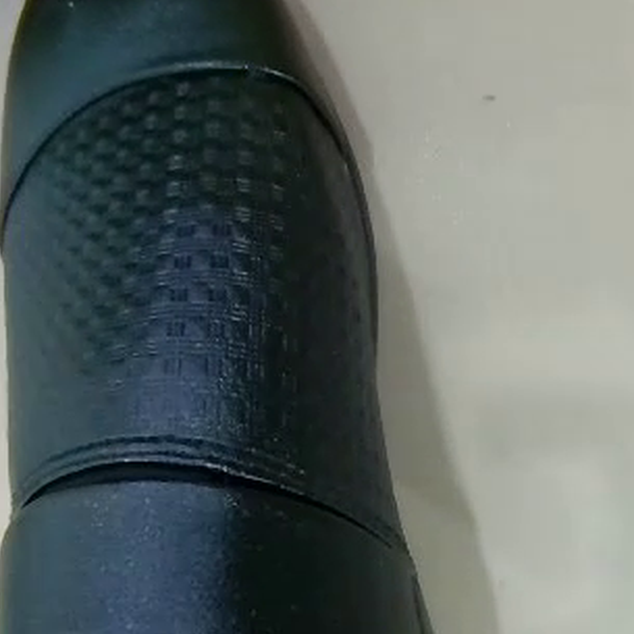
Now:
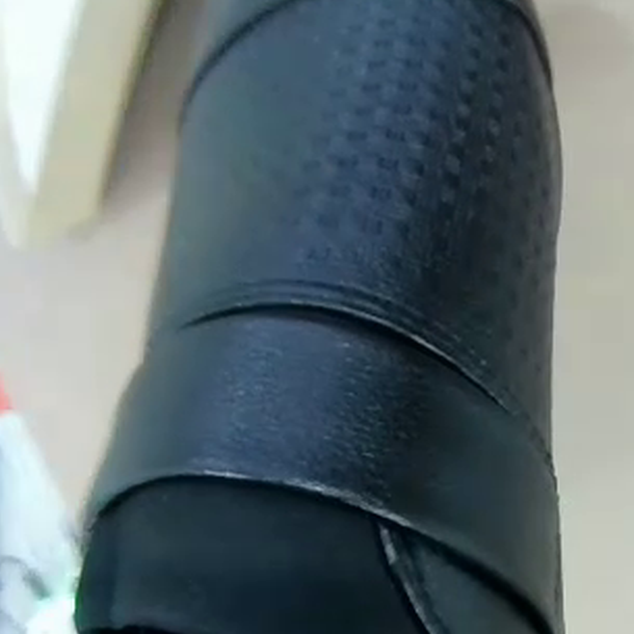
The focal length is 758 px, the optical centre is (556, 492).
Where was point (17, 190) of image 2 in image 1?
out of view
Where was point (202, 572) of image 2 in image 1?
on the gripper
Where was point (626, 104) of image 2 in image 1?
[573, 83]
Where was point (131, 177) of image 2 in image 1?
out of view
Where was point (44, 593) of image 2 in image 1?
out of view
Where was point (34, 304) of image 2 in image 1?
out of view
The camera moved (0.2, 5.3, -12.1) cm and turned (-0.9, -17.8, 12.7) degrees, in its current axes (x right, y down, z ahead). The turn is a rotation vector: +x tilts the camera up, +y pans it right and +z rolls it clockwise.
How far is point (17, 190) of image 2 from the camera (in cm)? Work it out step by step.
Same point in image 1: out of view, so can't triangulate
Estimated depth ~ 26.9 cm
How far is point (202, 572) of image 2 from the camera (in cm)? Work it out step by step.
Same point in image 1: it moves with the camera, so can't triangulate
Estimated depth ~ 7.8 cm
